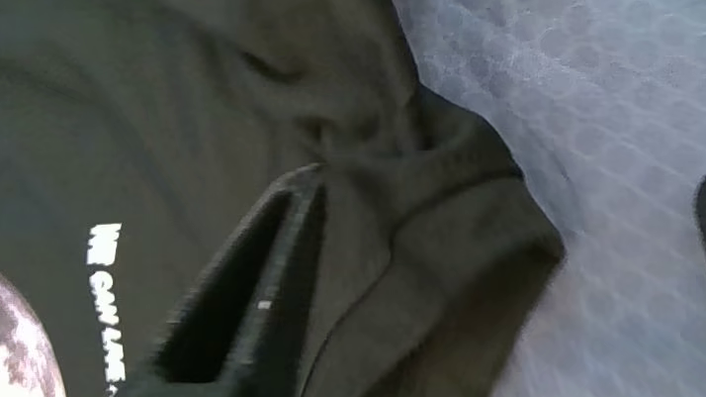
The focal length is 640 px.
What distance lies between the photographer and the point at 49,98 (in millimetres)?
221

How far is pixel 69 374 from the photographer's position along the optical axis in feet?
0.763

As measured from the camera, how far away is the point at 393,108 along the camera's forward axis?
0.153 meters

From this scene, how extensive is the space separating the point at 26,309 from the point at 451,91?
0.556ft

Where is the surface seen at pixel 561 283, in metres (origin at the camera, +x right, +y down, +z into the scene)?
(0.048, 0.020, 0.143)

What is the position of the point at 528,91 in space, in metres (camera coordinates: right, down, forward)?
(0.041, -0.025, 0.144)

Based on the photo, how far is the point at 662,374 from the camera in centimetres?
13.0

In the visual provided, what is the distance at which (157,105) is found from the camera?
199 millimetres

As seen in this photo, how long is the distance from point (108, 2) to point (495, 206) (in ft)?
0.428

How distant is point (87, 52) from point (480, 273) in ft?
0.445

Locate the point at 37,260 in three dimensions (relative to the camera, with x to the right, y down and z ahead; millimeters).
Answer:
(-102, 21, 233)

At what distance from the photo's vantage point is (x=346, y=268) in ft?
0.529

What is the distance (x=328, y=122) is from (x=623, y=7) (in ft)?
0.237

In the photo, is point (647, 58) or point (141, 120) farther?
point (141, 120)

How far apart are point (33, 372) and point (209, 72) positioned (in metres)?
0.128

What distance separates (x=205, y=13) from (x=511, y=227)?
9.8 cm

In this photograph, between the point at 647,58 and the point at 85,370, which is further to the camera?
the point at 85,370

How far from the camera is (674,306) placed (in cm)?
12.9

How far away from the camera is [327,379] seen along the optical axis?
0.552 ft

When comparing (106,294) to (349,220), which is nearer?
(349,220)

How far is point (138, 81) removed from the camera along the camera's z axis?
0.658ft
